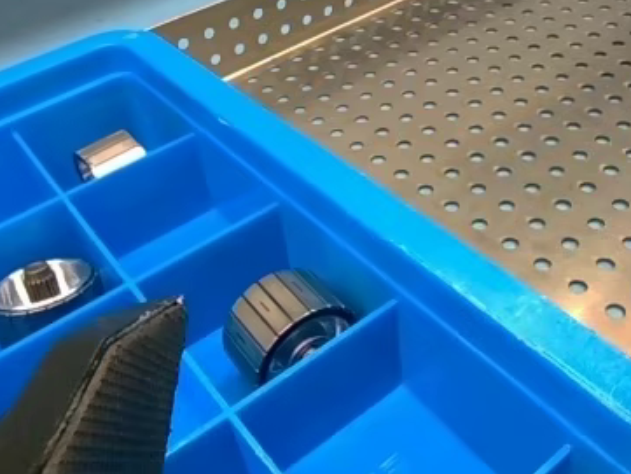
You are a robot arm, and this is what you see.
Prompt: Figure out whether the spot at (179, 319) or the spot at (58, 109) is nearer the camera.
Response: Between the spot at (58, 109) and the spot at (179, 319), the lens is nearest to the spot at (179, 319).

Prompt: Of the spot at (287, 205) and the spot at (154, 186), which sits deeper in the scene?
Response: Of the two, the spot at (287, 205) and the spot at (154, 186), the farther is the spot at (154, 186).

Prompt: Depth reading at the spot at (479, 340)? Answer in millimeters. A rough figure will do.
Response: The camera sees the spot at (479, 340) at a depth of 155mm.

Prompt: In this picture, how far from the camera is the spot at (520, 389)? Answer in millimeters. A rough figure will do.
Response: The range from the camera to the spot at (520, 389) is 150mm.

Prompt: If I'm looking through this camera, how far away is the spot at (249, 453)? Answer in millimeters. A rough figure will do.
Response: The camera is separated from the spot at (249, 453) by 162mm.

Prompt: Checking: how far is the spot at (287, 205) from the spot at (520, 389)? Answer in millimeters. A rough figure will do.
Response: Straight-line distance, the spot at (287, 205) to the spot at (520, 389): 90mm.

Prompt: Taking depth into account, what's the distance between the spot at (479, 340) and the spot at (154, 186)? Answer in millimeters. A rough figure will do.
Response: Measured in 3D, the distance from the spot at (479, 340) to the spot at (154, 186) is 140mm.

